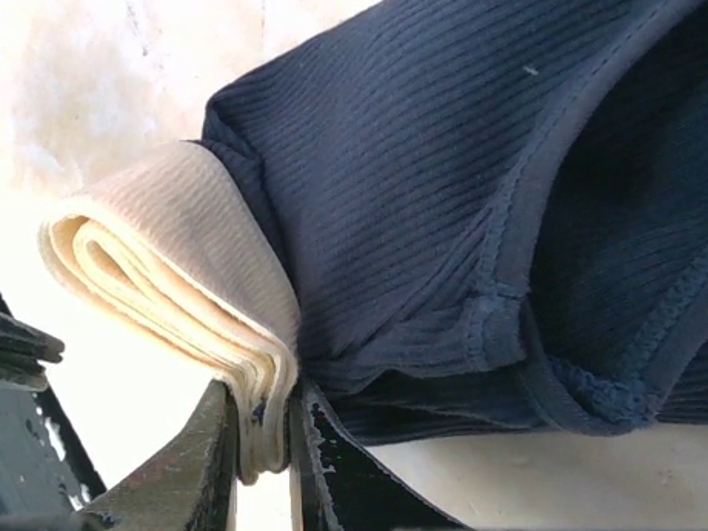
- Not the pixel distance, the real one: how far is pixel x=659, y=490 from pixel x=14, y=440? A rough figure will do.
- ~22 centimeters
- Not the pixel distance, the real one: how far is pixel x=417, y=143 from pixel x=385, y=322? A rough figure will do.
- ~3 centimeters
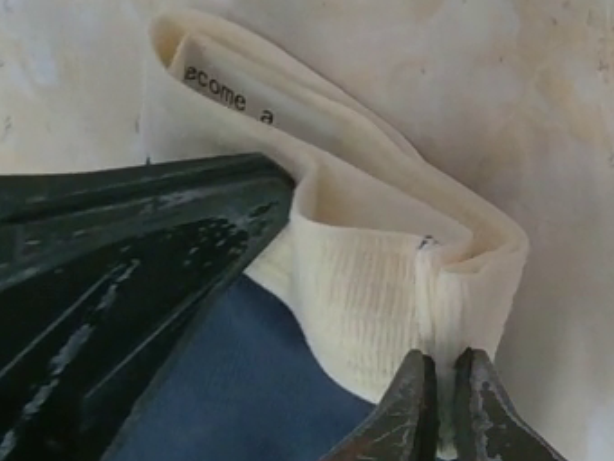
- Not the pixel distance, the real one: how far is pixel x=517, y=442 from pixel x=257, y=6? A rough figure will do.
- ~15 centimeters
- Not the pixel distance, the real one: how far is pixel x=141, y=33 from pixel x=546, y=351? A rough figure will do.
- ~14 centimeters
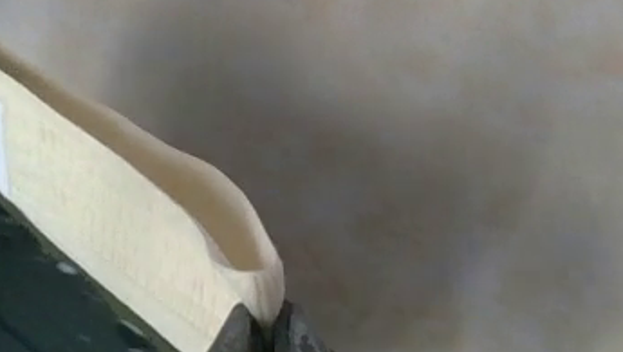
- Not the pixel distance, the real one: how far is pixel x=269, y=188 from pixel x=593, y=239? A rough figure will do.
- ~16 centimeters
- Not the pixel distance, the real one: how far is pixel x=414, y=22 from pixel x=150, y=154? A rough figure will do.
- ~22 centimeters
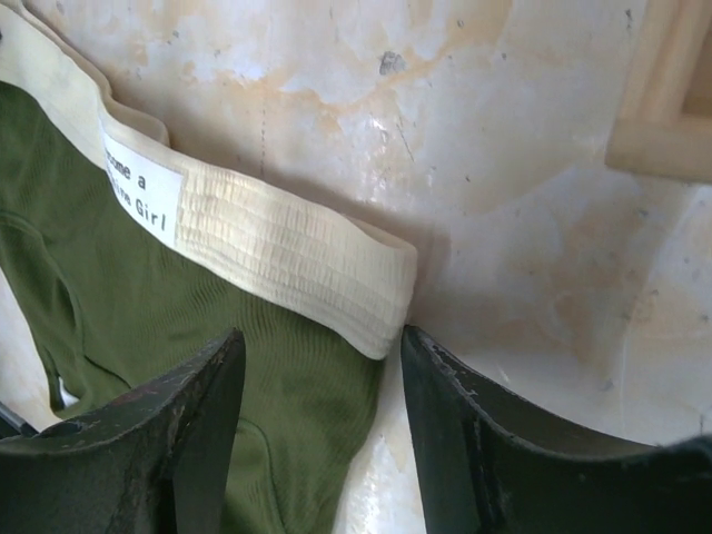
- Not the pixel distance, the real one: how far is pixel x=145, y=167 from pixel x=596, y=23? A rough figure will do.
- ~14 centimeters
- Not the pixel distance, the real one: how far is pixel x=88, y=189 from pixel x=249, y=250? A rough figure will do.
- ~12 centimeters
